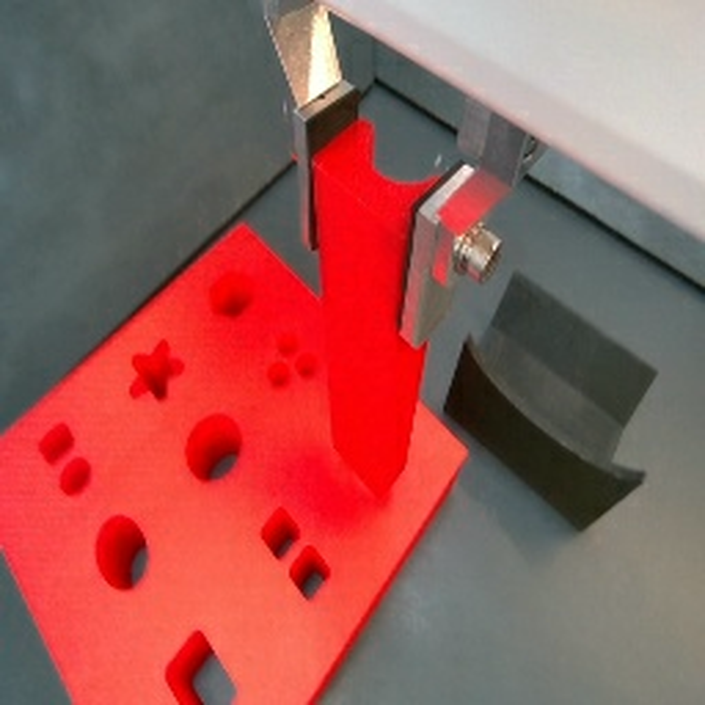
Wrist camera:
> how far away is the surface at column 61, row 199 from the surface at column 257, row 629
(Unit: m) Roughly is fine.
approx 0.29 m
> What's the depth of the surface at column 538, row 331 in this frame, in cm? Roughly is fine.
35 cm or so.
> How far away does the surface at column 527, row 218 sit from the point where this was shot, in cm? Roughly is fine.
43 cm or so.
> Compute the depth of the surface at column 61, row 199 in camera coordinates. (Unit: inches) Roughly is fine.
Maybe 13 in.
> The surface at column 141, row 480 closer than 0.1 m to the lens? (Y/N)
N.
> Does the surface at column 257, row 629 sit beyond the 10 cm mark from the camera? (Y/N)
Y.
